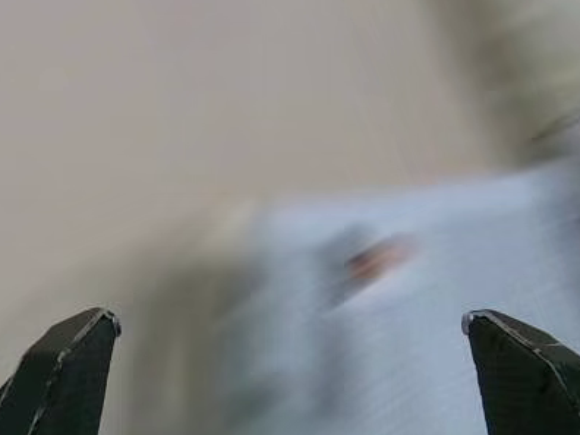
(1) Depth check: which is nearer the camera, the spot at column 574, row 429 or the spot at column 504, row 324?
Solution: the spot at column 574, row 429
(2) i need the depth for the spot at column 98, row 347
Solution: 9.8 centimeters
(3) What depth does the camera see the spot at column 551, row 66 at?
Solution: 26.2 centimeters
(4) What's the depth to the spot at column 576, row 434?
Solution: 7.6 centimeters
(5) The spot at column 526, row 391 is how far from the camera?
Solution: 9.0 centimeters
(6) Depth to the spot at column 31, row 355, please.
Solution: 8.2 centimeters
